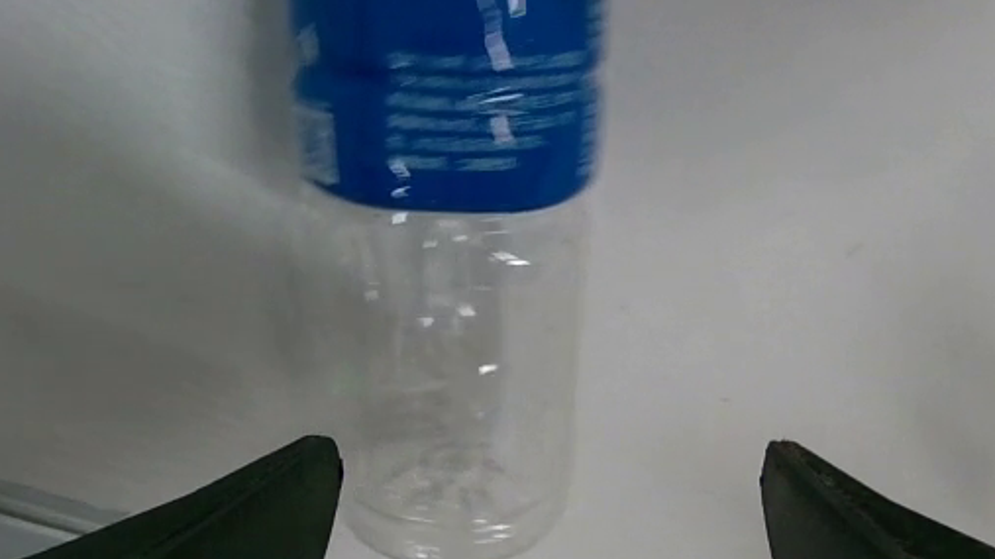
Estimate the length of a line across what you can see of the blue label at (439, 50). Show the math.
Real size ~ 5.7 cm
Edge pixels: (297, 50), (599, 50)
Size in the image = 599 - 297 = 302 px
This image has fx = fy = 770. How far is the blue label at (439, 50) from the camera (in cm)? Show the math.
Distance = focal length * real size / size in the image = 770 * 5.7 / 302 = 14.5 cm
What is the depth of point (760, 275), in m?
0.276
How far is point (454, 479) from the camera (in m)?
0.263
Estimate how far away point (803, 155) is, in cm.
25.8
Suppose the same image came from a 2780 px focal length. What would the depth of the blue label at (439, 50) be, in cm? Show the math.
Distance = focal length * real size / size in the image = 2780 * 5.7 / 302 = 52.5 cm
